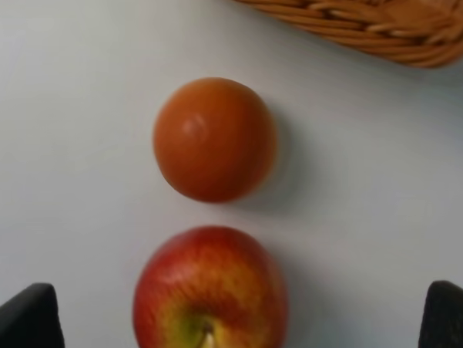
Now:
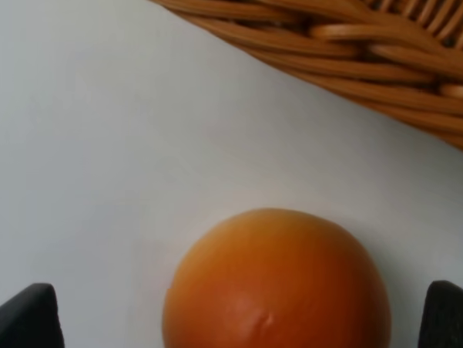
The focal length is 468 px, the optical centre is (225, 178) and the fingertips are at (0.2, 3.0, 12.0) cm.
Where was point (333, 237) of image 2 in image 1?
[240, 89]
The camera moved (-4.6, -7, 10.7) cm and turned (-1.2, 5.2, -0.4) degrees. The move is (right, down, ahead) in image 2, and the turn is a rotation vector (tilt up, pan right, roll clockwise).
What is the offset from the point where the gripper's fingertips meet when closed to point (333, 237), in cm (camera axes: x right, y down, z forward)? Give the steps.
Match in image 1: (240, 89)
Lens distortion: small
Without the rotation = (240, 89) rotated by (1.2, -5.2, 0.4) degrees = (198, 79)
Shift in y = 79 - 237 = -158 px
Pixels from centre = 79 - 178 = -99 px
Depth = (focal length * move down - pixels from centre * move ahead) / shift = (468 * (-7) - (-99) * 10.7) / (-158) = (-3276 - (-1059.3)) / (-158) = -2216.7 / (-158) = 14.0 cm
Right of the camera = (x - centre x) * depth / focal length = (333 - 225) * 14.0 / 468 = 3.2 cm
Down from the camera = (y - centre y) * depth / focal length = (237 - 178) * 14.0 / 468 = 1.8 cm
Offset = (right, down, depth) - fingertips = (3.2, 1.8, 14.0) - (0.2, 3.0, 12.0) = (3.0, -1.2, 2.0) cm
Is that point where the fingertips would close? no
